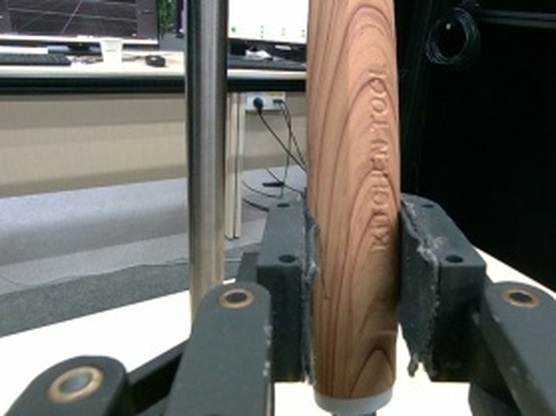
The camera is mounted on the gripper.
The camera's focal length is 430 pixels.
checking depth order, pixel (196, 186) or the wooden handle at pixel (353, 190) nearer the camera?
wooden handle at pixel (353, 190)
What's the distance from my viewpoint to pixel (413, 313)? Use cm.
8.6
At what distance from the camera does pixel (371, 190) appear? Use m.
0.093
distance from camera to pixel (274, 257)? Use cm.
8.1
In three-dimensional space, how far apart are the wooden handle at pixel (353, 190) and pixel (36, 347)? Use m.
0.493
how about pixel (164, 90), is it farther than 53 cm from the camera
yep
